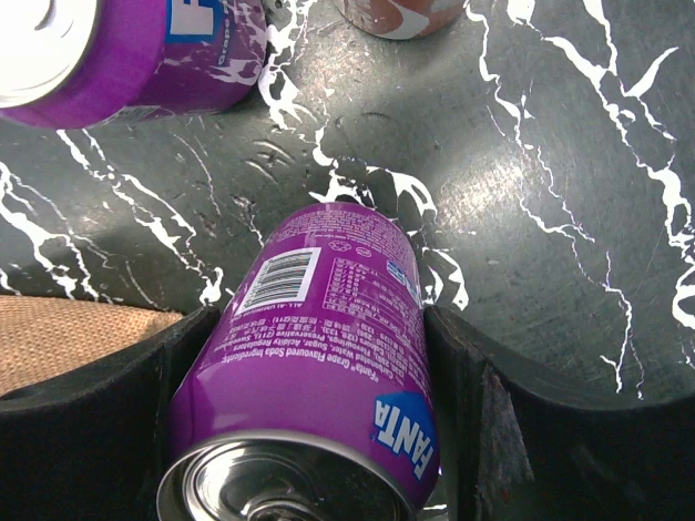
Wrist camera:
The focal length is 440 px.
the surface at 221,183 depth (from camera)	0.208 m.
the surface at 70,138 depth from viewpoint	0.205 m.
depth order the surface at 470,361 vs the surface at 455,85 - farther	The surface at 455,85.
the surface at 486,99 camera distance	0.188 m.
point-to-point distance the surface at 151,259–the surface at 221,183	0.058 m.
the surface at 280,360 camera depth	0.087 m.
